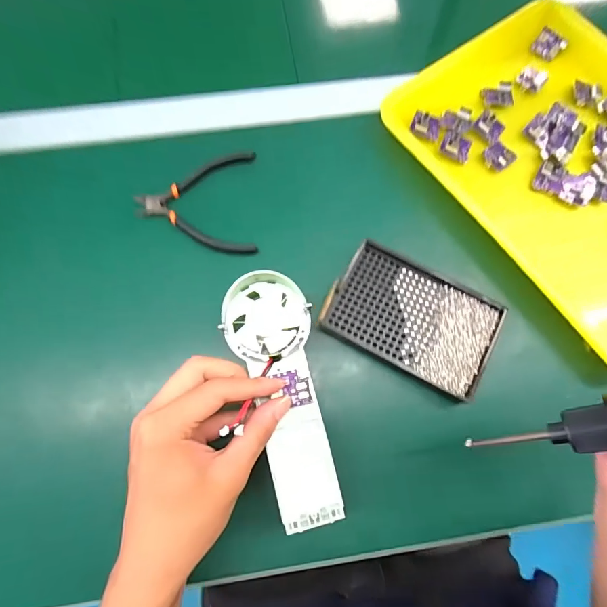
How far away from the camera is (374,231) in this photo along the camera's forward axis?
1.238ft

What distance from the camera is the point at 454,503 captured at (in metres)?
0.319

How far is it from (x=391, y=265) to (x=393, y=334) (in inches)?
2.42

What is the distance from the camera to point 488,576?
0.398 meters

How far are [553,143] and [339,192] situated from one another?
0.710 feet

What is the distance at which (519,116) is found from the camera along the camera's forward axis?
15.24 inches

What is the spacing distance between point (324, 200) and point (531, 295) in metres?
0.205

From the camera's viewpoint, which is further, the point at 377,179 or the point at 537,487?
the point at 377,179

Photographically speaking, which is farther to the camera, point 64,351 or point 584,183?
point 64,351

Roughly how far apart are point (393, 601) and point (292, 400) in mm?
234

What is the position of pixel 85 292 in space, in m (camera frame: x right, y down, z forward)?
(-0.298, -0.014, 0.525)

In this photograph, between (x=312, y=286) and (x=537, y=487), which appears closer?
(x=537, y=487)

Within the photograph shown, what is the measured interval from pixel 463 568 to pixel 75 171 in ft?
2.116

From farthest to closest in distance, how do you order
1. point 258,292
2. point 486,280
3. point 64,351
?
1. point 64,351
2. point 486,280
3. point 258,292

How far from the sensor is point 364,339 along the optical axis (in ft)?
1.071

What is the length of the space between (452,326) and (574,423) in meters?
0.146

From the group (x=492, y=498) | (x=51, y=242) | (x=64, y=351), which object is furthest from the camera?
(x=64, y=351)

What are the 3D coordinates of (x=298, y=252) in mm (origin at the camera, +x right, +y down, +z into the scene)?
(-5, -50, 378)

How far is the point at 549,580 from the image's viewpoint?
37.2cm

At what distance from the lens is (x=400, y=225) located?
373 millimetres

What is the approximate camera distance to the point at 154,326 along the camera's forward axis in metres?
0.618

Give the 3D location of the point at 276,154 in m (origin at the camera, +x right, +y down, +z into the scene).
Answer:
(-0.027, -0.145, 0.375)

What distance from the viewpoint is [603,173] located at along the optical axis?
365mm
